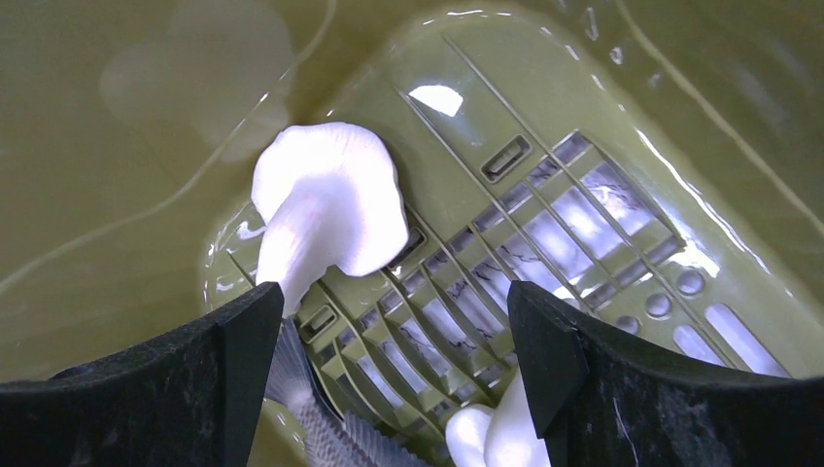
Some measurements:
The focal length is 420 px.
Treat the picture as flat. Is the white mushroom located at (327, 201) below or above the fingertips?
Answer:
Above.
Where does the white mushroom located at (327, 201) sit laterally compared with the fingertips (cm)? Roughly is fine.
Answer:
Left by 3 centimetres.
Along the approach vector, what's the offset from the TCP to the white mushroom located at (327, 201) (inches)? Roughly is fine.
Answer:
2 inches.
